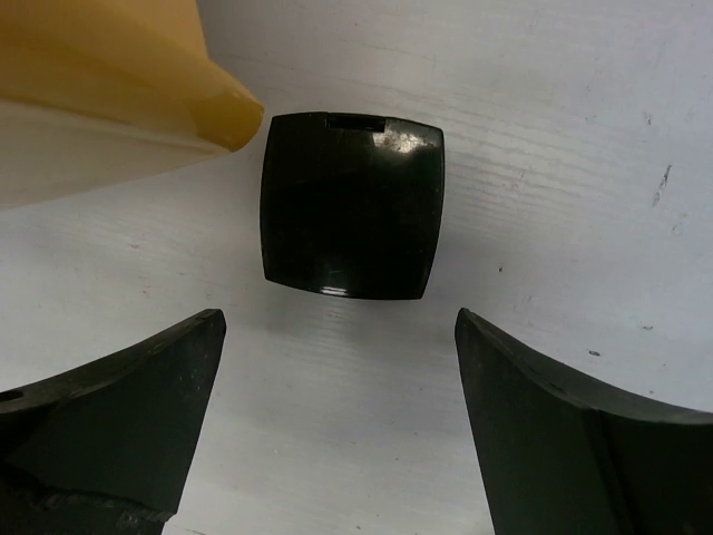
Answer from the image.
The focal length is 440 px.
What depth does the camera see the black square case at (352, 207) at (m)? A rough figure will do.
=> 0.16 meters.
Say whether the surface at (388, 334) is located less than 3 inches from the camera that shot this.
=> No.
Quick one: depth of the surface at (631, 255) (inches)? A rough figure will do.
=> 7 inches.
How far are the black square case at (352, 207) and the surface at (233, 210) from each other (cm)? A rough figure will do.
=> 6 centimeters.
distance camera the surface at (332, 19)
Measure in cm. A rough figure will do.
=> 16 centimeters.
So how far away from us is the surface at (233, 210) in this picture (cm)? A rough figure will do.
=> 18 centimeters.
